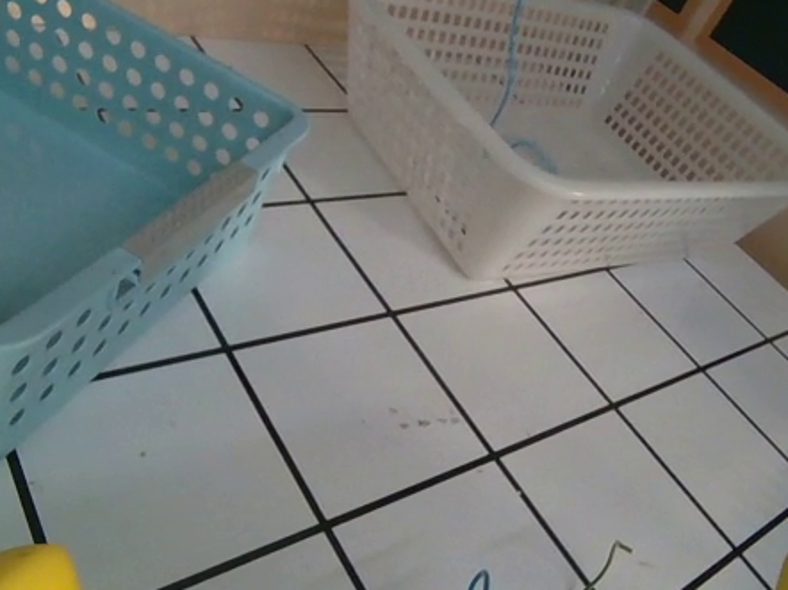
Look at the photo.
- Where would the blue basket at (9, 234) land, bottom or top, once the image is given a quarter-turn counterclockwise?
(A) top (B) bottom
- B
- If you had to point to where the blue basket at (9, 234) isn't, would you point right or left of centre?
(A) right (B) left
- A
